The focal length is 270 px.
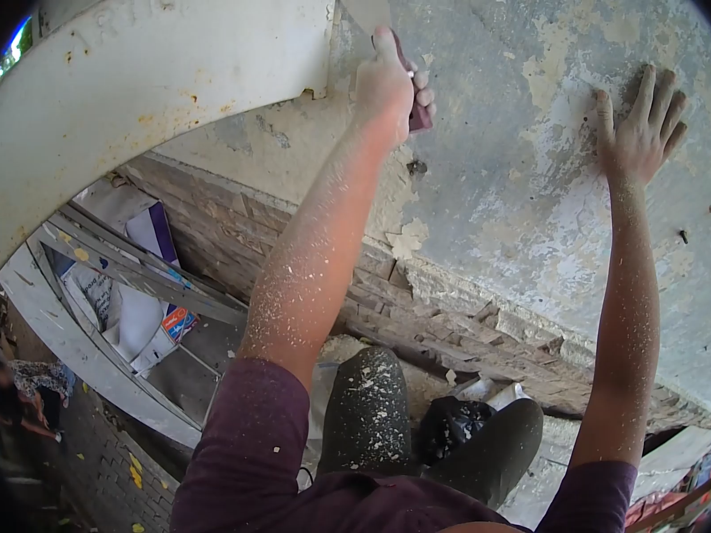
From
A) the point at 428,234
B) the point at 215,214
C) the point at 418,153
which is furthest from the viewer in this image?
the point at 215,214

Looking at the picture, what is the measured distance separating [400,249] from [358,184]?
0.318 meters

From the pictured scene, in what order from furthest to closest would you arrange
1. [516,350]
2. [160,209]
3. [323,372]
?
[160,209], [323,372], [516,350]

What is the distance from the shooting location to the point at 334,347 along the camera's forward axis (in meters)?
0.908

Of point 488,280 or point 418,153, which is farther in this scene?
point 488,280

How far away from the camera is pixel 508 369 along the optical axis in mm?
722

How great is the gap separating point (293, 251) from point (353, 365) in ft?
1.495

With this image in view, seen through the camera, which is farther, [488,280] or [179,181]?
[179,181]

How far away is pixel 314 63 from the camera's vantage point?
0.820ft

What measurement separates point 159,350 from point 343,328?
3.718 feet

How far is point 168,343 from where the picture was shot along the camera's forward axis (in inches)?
52.31

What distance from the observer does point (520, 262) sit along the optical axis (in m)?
0.408

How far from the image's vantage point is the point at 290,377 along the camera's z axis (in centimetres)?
21.5

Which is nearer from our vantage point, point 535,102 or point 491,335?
point 535,102

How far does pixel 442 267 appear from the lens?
524mm

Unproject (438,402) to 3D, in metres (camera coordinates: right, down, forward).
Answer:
(0.236, 0.393, 0.694)

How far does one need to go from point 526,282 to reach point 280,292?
0.434 meters

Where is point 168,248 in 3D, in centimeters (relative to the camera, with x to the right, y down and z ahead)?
(-93.6, -9.0, 113.4)

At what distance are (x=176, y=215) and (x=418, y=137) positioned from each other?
3.645 ft

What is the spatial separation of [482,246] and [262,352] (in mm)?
379

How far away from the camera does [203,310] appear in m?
0.577

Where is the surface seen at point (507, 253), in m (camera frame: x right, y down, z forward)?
(0.255, -0.022, 0.409)

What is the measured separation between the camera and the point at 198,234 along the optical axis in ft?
3.423
